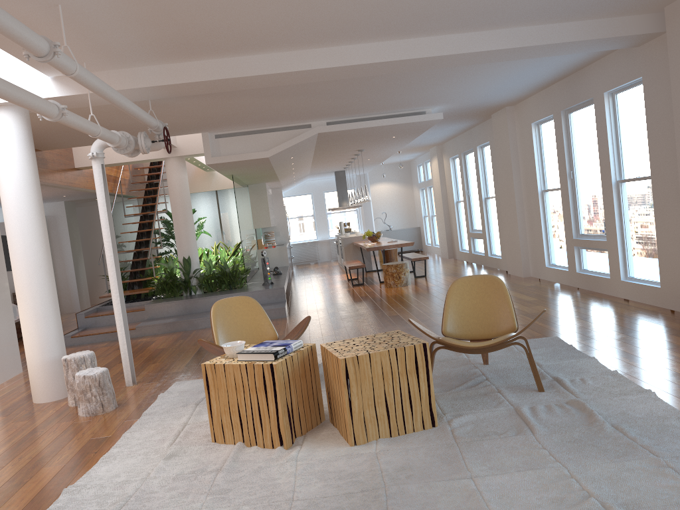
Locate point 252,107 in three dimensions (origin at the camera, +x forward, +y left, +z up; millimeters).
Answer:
(6894, 1030, 1722)

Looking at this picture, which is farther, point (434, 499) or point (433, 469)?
point (433, 469)

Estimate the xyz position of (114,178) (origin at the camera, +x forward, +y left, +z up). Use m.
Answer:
(11.13, 4.26, 1.45)

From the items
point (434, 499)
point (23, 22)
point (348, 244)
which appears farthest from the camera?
point (348, 244)

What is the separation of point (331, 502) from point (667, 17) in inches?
196

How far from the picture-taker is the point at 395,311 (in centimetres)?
770

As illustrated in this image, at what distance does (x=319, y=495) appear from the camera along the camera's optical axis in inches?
110

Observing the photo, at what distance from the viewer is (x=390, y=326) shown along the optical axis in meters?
6.76

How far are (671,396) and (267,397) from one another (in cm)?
242

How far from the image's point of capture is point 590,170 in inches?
285

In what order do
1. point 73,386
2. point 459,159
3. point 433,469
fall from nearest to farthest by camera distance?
1. point 433,469
2. point 73,386
3. point 459,159

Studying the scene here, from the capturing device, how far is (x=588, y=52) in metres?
6.18

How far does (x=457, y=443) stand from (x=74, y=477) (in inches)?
87.4

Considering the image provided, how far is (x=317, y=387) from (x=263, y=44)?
2823 millimetres

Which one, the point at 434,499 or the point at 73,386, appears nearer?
the point at 434,499

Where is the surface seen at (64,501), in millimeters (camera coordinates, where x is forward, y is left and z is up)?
(3115, 1460, -1301)

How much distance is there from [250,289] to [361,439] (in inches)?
233

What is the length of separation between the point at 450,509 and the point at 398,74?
4.65 metres

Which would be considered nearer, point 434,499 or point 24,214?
point 434,499

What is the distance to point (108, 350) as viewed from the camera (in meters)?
7.41

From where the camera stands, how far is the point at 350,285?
11.1 metres

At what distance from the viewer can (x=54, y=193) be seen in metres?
10.5

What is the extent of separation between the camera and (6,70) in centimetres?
498
